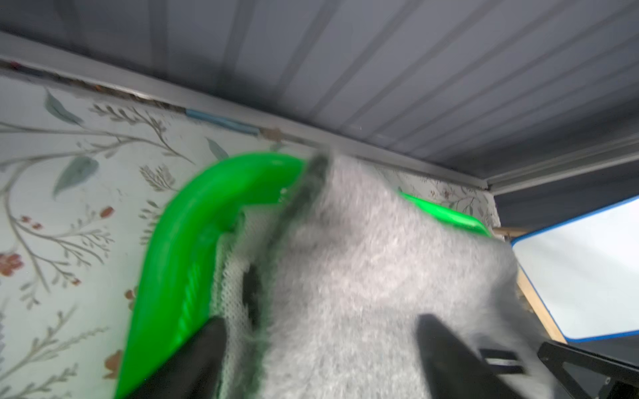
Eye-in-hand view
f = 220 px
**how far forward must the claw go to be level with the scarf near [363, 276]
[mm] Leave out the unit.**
46

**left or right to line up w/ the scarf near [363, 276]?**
right

